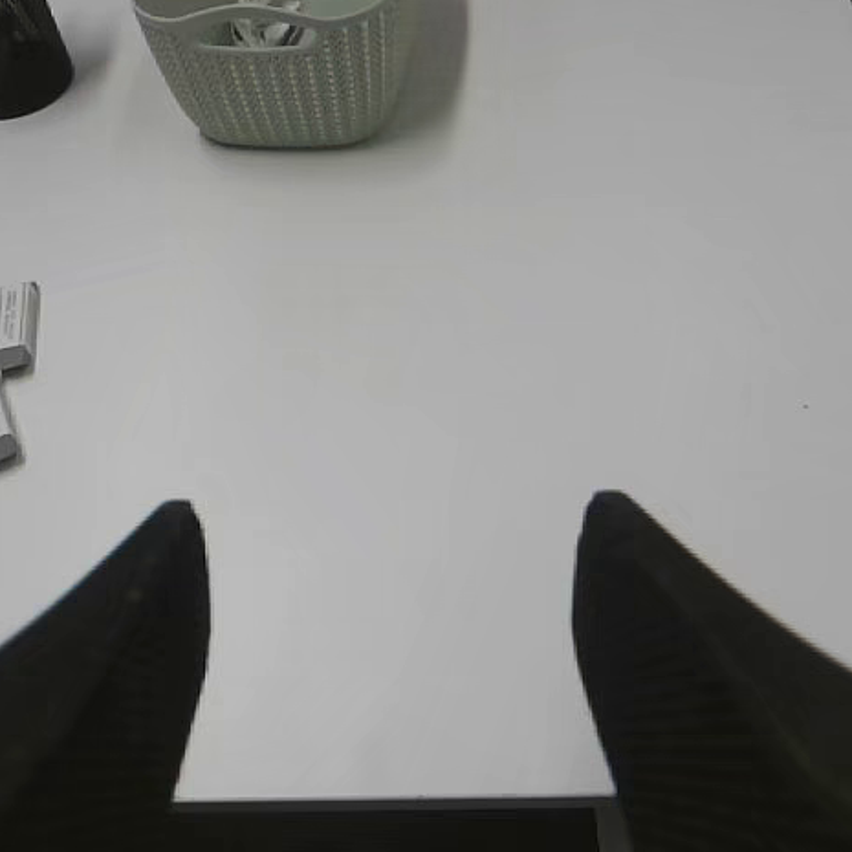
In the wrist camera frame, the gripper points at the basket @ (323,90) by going up.
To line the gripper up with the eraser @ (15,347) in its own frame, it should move 178 millimetres to the left and 94 millimetres down.
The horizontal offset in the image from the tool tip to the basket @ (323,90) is 31 millimetres to the left.
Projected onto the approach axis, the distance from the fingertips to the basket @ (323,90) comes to 413 millimetres.
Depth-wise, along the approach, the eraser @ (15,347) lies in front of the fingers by 310 millimetres.
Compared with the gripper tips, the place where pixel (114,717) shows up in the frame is lower.
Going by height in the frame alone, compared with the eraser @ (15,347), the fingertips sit lower.
